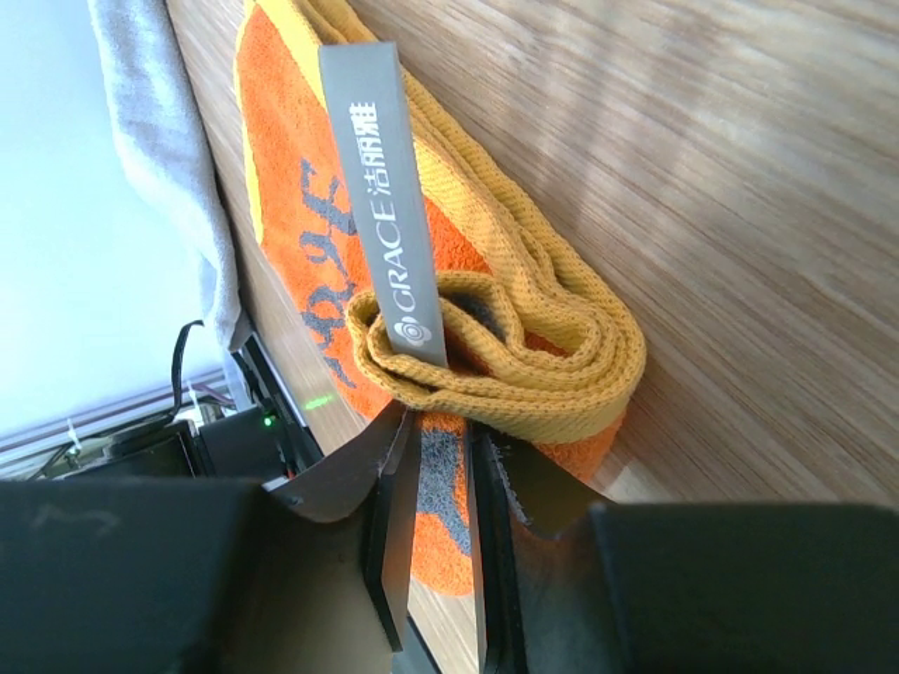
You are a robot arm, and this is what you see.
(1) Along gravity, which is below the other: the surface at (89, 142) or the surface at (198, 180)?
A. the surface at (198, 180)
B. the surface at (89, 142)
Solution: A.
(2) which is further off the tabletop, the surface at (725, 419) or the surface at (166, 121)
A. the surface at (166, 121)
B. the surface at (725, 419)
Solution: A.
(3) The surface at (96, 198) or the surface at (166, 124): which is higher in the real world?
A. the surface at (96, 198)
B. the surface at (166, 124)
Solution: A.
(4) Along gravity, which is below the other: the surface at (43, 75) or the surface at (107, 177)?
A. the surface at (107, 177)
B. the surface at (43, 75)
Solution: A.
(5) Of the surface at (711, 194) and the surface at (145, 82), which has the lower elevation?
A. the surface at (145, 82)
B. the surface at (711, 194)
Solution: B.
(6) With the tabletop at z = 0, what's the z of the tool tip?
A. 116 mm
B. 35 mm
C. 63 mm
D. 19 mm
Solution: D.
